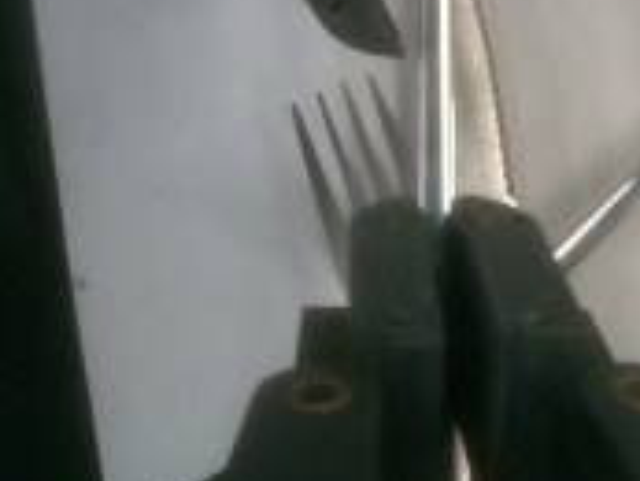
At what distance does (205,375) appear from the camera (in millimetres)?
175

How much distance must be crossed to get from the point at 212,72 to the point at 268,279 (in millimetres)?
49

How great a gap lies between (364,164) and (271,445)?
122 mm

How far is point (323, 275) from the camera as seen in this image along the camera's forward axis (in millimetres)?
176

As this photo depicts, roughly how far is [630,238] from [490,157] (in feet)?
0.125

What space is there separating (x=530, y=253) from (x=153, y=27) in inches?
5.12

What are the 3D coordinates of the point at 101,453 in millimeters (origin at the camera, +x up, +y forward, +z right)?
(-45, 174, -46)

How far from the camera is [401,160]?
0.585ft

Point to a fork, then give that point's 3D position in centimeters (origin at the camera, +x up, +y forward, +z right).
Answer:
[342,153], at (1.9, 17.9, 0.5)

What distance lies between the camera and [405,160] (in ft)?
0.585

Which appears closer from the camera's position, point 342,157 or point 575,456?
point 575,456

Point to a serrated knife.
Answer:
[486, 79]

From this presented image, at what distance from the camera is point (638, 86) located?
0.177 m

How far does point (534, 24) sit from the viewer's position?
0.180 m

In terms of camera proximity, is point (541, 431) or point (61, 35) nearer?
point (541, 431)

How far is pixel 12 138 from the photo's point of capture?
244 mm

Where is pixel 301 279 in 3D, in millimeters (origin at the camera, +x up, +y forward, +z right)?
(-8, 176, -4)

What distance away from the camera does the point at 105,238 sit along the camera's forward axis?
17.9cm
